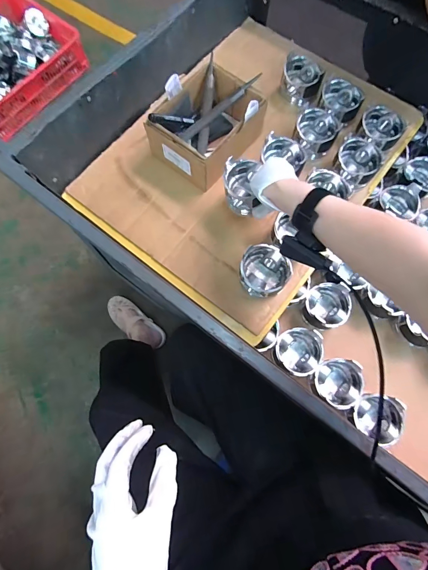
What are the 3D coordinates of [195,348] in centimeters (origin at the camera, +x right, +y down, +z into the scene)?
(-3.3, 11.7, 57.3)

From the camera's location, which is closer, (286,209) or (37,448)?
(286,209)

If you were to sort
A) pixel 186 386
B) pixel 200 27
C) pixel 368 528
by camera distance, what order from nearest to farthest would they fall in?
pixel 368 528 → pixel 186 386 → pixel 200 27

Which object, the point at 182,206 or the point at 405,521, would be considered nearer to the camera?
the point at 405,521

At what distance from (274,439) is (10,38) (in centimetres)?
174.4

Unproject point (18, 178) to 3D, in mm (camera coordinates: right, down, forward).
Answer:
(-320, -175, 510)

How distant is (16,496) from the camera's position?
38.85 inches

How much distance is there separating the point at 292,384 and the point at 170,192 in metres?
0.44

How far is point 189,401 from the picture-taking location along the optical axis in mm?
617

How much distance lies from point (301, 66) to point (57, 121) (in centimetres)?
53.3

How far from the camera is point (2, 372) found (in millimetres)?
1057

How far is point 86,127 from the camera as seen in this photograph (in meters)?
0.61

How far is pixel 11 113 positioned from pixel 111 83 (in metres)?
1.02

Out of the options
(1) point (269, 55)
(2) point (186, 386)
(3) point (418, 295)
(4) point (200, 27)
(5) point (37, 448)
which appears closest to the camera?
(3) point (418, 295)

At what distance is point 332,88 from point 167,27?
363 millimetres

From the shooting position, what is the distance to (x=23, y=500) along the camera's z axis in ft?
3.23

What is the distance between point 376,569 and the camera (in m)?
0.20

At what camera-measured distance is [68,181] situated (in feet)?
2.12

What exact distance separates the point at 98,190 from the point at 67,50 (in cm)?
114.2

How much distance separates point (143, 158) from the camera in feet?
2.16

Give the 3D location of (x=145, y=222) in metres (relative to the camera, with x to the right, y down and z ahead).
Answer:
(-0.137, -0.125, 0.623)

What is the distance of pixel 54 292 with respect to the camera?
1.21 meters
